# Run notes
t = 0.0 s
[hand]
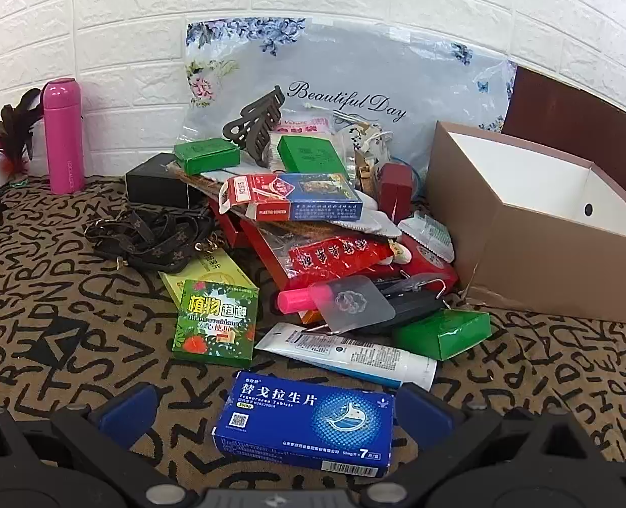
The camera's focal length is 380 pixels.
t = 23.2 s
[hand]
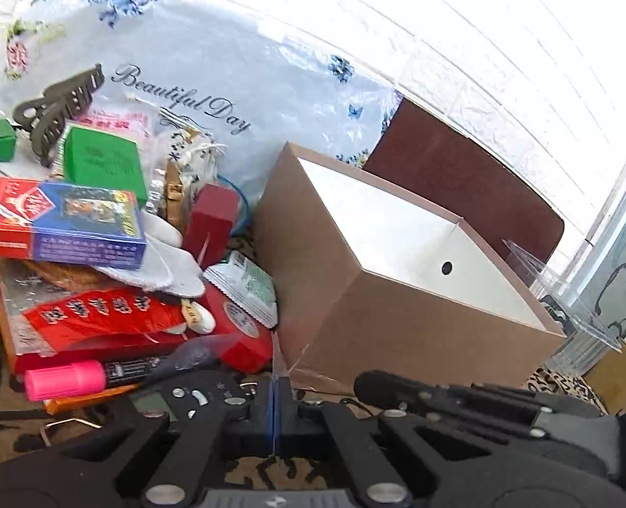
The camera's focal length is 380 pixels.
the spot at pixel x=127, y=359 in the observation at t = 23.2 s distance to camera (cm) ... 18.0
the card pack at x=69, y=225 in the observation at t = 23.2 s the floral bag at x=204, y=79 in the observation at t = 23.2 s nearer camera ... card pack
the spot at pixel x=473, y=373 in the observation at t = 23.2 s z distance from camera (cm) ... 31.4
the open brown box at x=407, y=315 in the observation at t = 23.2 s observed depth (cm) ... 24.4
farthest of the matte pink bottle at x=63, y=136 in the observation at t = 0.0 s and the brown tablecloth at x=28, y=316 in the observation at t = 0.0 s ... matte pink bottle
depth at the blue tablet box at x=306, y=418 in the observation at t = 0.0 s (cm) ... 21.2
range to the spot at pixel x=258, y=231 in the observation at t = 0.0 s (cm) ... 31.6
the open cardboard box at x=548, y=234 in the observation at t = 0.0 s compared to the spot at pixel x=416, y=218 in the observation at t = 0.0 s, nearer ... open cardboard box at x=548, y=234 in the observation at t = 0.0 s
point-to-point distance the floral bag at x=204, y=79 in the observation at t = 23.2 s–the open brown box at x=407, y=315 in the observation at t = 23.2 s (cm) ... 31.9
